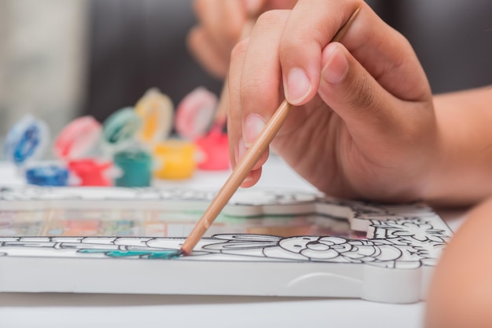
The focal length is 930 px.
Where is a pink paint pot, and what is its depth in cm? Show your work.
Position in the image: (79, 150)
Endpoints: (72, 121), (95, 185)
Span in pixels = sqrt((95 - 72)^2 + (185 - 121)^2) = 68 px
Actual span: about 4.6 cm
Depth = focal length * actual span / span in pixels = 930 * 4.6 / 68 = 62.9 cm
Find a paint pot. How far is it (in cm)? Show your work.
Position in the image: (127, 148)
Endpoints: (117, 111), (137, 186)
Span in pixels = sqrt((137 - 117)^2 + (186 - 111)^2) = 78 px
Actual span: about 5.2 cm
Depth = focal length * actual span / span in pixels = 930 * 5.2 / 78 = 62.0 cm
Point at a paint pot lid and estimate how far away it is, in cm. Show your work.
Position in the image: (155, 116)
Endpoints: (153, 143), (156, 88)
Span in pixels = sqrt((156 - 153)^2 + (143 - 88)^2) = 55 px
Actual span: about 4.0 cm
Depth = focal length * actual span / span in pixels = 930 * 4.0 / 55 = 67.6 cm
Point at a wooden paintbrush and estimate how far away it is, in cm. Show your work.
Position in the image: (246, 163)
Endpoints: (182, 253), (359, 8)
Span in pixels = sqrt((359 - 182)^2 + (253 - 8)^2) = 302 px
Actual span: about 13.5 cm
Depth = focal length * actual span / span in pixels = 930 * 13.5 / 302 = 41.6 cm
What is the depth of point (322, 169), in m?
0.516
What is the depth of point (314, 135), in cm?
51.3
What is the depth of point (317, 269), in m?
0.399
